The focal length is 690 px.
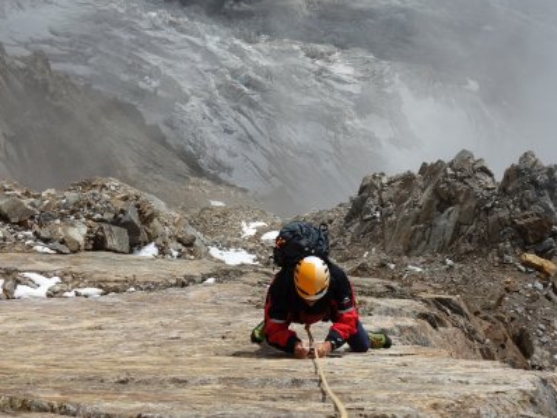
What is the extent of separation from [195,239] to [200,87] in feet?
184

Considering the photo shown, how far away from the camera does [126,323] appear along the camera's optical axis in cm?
921

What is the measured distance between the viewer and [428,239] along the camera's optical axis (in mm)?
20400

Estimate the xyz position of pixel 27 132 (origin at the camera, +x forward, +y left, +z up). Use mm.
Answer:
(53091, 19514, 5980)

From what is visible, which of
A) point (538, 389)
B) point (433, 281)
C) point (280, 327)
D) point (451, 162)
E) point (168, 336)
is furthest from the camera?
point (451, 162)

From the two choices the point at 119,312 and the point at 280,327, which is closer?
the point at 280,327

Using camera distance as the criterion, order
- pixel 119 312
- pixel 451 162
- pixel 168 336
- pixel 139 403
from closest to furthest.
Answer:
pixel 139 403 → pixel 168 336 → pixel 119 312 → pixel 451 162

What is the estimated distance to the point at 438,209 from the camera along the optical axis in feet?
68.9

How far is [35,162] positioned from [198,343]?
48.2 m

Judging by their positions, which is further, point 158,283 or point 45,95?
point 45,95

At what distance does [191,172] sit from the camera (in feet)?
211

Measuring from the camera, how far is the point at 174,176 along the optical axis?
202ft

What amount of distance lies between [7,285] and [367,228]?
49.8 ft

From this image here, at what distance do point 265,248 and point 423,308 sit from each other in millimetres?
15929

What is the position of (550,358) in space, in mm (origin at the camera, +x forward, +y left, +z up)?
(13584, -5345, -2941)

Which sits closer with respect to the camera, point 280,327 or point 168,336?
point 280,327

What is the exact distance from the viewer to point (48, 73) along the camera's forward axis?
2338 inches

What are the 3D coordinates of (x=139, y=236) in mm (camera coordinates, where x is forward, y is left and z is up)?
(18501, 3760, -753)

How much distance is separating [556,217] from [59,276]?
489 inches

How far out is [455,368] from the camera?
20.9 ft

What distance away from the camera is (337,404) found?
3989 millimetres

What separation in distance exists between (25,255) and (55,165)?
41.2 meters

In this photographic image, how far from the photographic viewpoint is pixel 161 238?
19.4m
